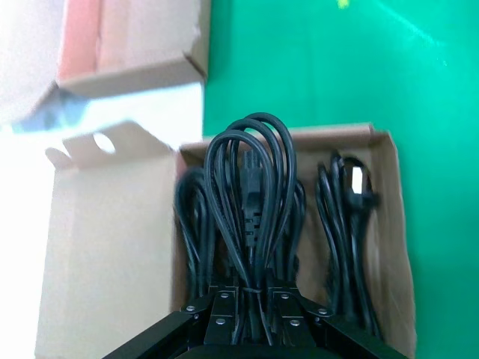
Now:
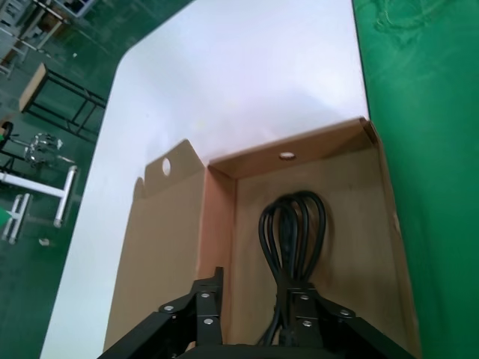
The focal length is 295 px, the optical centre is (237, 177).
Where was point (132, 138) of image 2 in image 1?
out of view
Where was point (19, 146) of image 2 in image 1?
out of view
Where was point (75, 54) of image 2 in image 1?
out of view
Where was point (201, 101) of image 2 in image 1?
out of view
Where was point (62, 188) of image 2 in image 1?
out of view
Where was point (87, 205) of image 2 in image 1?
out of view
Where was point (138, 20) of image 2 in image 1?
out of view
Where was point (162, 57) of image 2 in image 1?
out of view
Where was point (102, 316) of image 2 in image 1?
out of view
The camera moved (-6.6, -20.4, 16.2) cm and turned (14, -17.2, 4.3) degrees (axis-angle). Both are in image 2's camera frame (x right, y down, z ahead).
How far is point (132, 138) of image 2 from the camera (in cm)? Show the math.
In image 1: out of view, so can't triangulate
Depth ≈ 51.7 cm
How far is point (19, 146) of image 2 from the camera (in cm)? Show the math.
In image 1: out of view, so can't triangulate
Depth ≈ 289.7 cm
